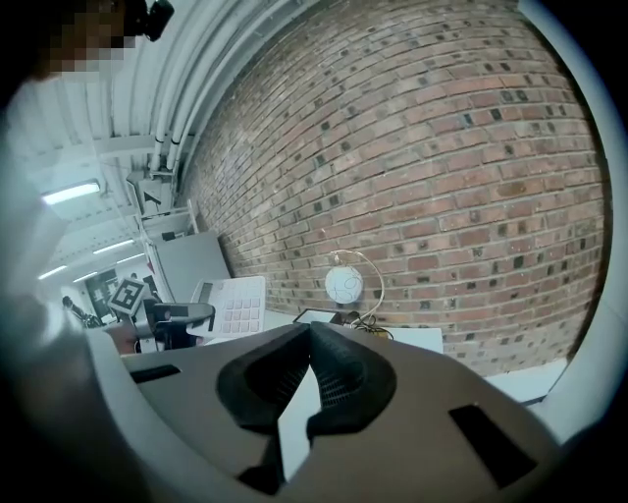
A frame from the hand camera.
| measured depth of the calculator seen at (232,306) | 259 millimeters |
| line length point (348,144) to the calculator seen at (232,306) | 601 millimeters |
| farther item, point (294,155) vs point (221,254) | point (221,254) |
